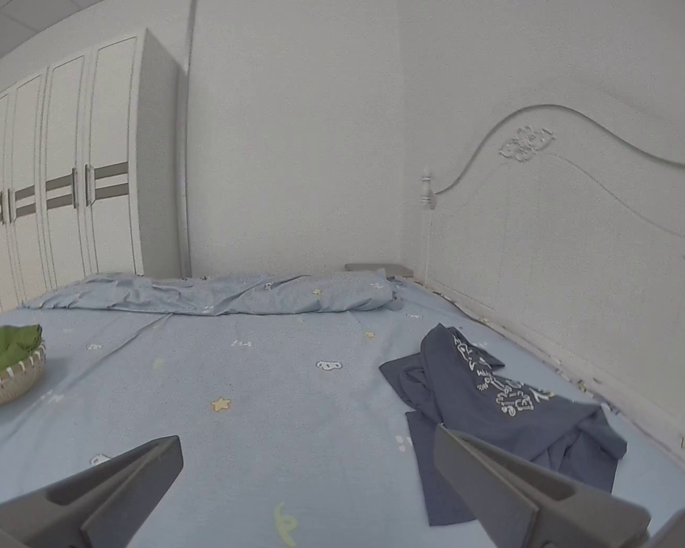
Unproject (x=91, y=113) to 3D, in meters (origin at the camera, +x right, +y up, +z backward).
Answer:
(-1.405, 1.005, -1.072)

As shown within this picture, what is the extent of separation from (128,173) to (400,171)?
1725 millimetres

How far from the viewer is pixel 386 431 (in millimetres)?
361

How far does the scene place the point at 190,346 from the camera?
57.5 centimetres

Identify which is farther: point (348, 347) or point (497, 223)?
point (497, 223)

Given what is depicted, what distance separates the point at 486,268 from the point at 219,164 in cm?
173.5

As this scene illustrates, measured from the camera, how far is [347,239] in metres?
1.931

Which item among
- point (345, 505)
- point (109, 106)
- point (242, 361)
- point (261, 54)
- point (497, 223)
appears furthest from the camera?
point (261, 54)

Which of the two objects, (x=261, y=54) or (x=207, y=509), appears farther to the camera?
(x=261, y=54)

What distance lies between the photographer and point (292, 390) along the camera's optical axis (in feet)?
1.474

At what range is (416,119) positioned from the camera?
5.152 ft

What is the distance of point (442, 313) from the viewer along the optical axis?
35.86 inches

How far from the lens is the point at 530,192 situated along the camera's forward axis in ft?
2.265

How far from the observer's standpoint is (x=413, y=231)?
173.0cm

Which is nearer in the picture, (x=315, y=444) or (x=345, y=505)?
(x=345, y=505)

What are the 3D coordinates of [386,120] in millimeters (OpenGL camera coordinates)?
(328, 1076, -1833)

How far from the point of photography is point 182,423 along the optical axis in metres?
0.325

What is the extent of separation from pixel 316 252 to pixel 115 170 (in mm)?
1371

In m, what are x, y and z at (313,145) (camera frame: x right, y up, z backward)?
(-0.183, 0.882, -1.803)

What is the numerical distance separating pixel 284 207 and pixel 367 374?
1.544m

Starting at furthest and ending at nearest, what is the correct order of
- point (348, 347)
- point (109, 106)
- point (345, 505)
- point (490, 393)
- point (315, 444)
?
1. point (109, 106)
2. point (348, 347)
3. point (490, 393)
4. point (315, 444)
5. point (345, 505)

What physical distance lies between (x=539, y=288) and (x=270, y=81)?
198.4 cm

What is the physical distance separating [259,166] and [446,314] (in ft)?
5.032
